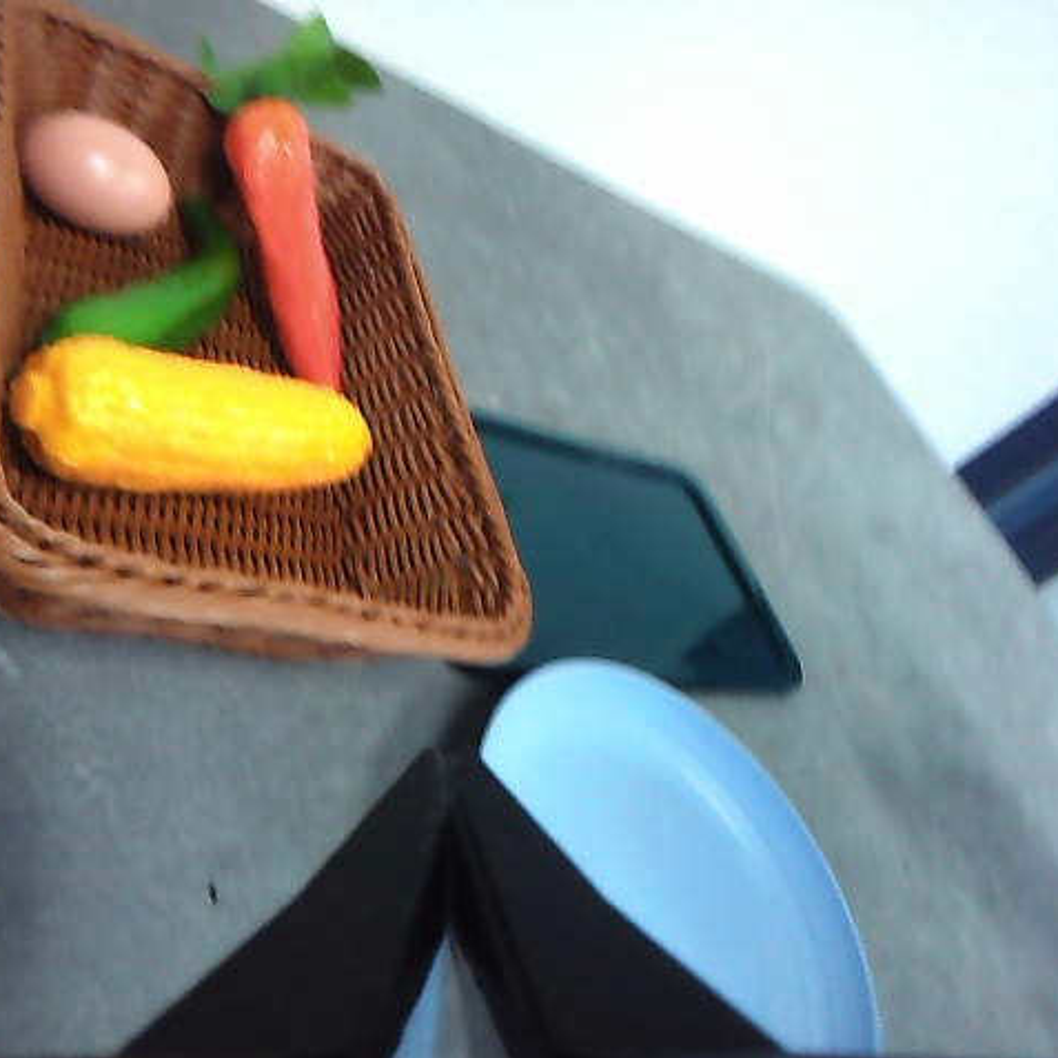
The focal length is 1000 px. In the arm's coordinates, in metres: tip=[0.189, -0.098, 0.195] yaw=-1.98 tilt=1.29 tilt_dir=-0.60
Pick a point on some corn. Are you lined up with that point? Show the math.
Corn: at (191, 424)
Going straight down, the gripper lands: below the picture
Gap right in the picture ≈ -0.027 m
Gap up in the picture ≈ 0.196 m
Picture right, in the arm's axes = (cos(yaw), sin(yaw)) = (cos(-1.98), sin(-1.98)) = (-0.398, -0.917)
Picture up, in the arm's axes = (-sin(yaw), cos(yaw)) = (0.917, -0.398)
Move = gap right × picture right + gap up × picture up = -0.027 × (-0.398, -0.917) + 0.196 × (0.917, -0.398) = (0.190, -0.053) m
Goal = tip + move = (0.189, -0.098) + (0.190, -0.053) = (0.379, -0.151) m
Distance to move = √(0.190² + (-0.053)²) = 0.197 m
Lined up (within 0.02 m)? 0.197 ≥ 0.02, so no
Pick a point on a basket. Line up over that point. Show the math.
Basket: at (236, 602)
Going straight down, the gripper lands: below the picture
Gap right in the picture ≈ -0.001 m
Gap up in the picture ≈ 0.126 m
Picture right, in the arm's axes = (cos(yaw), sin(yaw)) = (cos(-1.98), sin(-1.98)) = (-0.398, -0.917)
Picture up, in the arm's axes = (-sin(yaw), cos(yaw)) = (0.917, -0.398)
Move = gap right × picture right + gap up × picture up = -0.001 × (-0.398, -0.917) + 0.126 × (0.917, -0.398) = (0.116, -0.049) m
Goal = tip + move = (0.189, -0.098) + (0.116, -0.049) = (0.305, -0.147) m
Distance to move = √(0.116² + (-0.049)²) = 0.126 m
Already lined up (within 0.02 m)? 0.126 ≥ 0.02, so no
